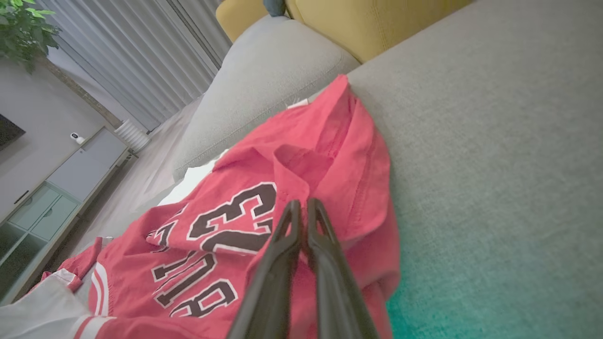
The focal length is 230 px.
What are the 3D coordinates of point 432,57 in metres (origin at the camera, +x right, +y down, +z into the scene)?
(0.132, -0.133, 0.230)

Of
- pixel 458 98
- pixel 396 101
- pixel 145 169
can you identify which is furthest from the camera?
pixel 145 169

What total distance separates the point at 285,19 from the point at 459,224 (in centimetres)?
167.8

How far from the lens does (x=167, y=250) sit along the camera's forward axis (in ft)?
0.703

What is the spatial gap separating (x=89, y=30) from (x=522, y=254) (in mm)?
4425

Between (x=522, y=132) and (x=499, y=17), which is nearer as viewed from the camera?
(x=522, y=132)

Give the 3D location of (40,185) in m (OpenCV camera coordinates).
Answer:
(-2.108, -0.027, 1.772)

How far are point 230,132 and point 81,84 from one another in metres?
3.802

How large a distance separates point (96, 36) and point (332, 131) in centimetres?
427.0

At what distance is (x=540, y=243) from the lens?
96mm

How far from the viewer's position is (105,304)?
202 mm

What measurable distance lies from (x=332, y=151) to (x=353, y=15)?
0.419 m

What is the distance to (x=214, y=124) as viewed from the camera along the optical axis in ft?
1.922

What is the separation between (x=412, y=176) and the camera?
14.7 cm

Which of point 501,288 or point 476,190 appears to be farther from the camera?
point 476,190

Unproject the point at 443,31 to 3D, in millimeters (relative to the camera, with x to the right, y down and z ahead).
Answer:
(164, -182, 262)

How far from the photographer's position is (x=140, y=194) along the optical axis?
181.3 cm

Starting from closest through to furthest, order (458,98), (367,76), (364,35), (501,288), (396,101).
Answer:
1. (501,288)
2. (458,98)
3. (396,101)
4. (367,76)
5. (364,35)

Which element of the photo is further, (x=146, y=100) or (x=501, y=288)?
(x=146, y=100)

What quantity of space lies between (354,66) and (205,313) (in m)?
0.537

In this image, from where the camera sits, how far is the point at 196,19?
9.575ft

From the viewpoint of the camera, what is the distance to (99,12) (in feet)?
8.908

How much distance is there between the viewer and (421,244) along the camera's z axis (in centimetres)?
12.0
